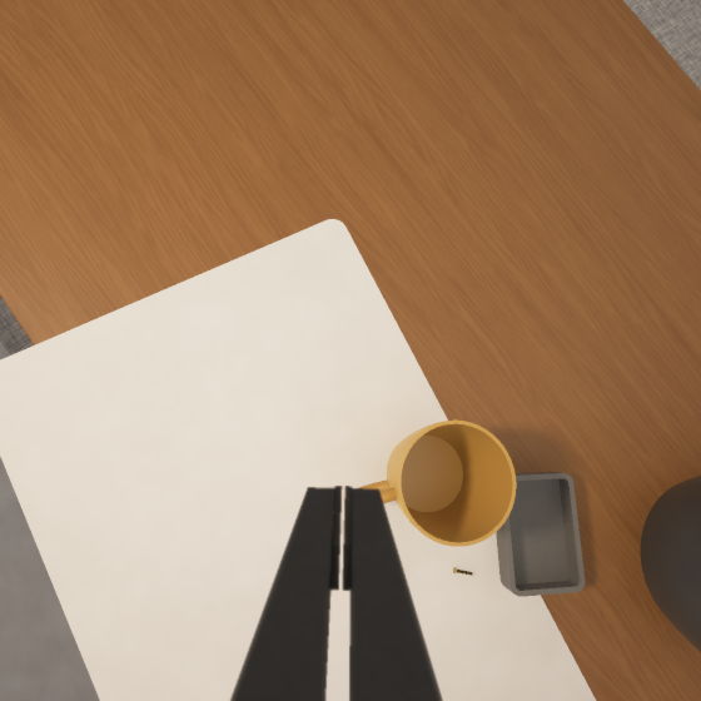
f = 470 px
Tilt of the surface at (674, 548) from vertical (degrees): 9
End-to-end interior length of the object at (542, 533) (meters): 0.09
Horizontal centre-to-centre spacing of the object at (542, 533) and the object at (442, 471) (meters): 0.12
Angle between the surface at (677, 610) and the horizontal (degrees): 79
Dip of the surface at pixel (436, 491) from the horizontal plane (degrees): 0
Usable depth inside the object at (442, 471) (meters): 0.09
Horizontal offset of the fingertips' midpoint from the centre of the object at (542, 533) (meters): 0.22
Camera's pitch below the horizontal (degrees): 78
